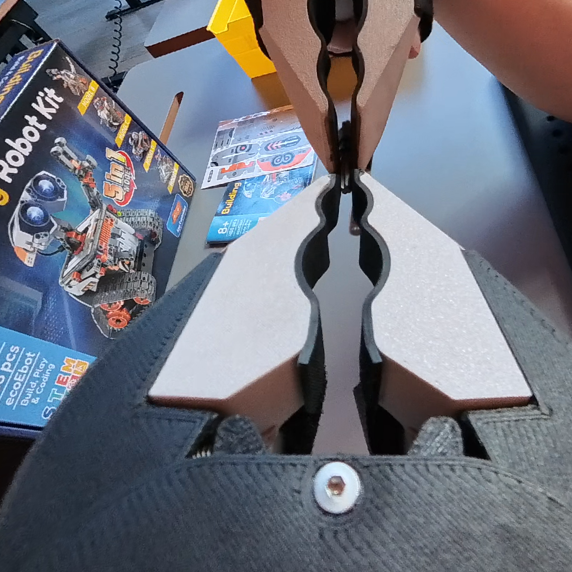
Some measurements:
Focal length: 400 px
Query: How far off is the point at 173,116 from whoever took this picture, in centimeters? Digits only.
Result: 69.2
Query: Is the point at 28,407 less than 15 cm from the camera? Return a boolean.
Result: false
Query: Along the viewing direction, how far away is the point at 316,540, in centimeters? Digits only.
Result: 5.2
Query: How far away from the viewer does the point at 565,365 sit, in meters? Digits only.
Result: 0.066
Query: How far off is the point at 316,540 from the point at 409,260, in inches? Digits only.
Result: 2.2
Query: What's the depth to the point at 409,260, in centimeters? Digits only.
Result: 9.0
